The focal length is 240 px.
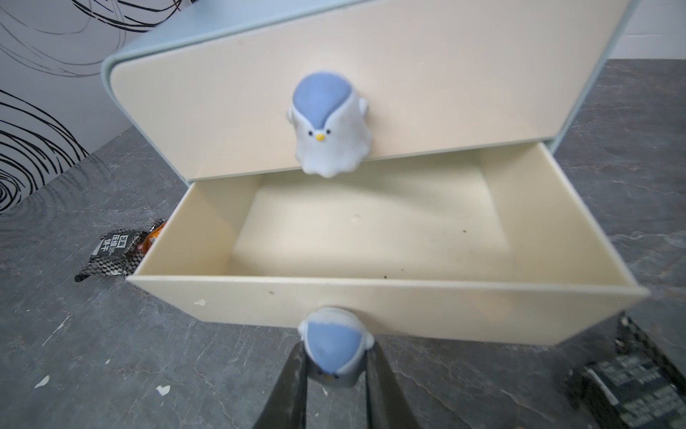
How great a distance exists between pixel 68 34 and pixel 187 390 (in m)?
0.63

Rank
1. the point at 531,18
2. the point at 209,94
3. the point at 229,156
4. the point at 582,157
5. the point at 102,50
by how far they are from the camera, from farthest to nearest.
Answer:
the point at 102,50
the point at 582,157
the point at 229,156
the point at 209,94
the point at 531,18

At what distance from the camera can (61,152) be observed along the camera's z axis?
466 mm

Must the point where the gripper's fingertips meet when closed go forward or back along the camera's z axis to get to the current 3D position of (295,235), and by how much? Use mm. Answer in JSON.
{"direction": "forward", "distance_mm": 60}

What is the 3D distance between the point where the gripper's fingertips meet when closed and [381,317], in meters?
0.02

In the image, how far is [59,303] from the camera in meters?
0.24

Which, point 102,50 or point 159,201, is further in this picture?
point 102,50

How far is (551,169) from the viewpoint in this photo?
0.304ft

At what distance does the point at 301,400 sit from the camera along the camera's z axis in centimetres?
7.4

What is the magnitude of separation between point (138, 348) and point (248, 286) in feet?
0.61

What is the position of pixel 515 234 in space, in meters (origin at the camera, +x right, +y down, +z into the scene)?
(0.089, 0.010, 0.118)

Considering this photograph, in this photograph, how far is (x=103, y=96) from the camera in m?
0.49

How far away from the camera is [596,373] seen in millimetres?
119

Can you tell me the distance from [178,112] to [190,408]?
17.8 cm

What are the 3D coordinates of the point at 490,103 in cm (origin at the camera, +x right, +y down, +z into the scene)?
(5.5, -3.6, 8.4)

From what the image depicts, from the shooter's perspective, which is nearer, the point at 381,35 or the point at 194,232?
the point at 381,35

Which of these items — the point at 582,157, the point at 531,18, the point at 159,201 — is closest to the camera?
the point at 531,18

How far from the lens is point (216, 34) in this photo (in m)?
0.08

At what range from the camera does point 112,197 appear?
34.3 centimetres

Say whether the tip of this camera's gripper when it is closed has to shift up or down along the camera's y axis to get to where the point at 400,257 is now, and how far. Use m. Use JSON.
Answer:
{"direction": "up", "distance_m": 0.028}

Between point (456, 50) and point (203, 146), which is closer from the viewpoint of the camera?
point (456, 50)

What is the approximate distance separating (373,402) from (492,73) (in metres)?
0.10

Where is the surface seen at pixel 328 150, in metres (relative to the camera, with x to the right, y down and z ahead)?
(-0.003, -0.020, 0.080)

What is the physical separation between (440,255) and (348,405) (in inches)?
4.02

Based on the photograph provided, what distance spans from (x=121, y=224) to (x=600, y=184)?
1.654 feet

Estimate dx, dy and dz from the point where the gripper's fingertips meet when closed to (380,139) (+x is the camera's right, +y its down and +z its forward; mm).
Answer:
(18, -79, 2)

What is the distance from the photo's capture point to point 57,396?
0.19 m
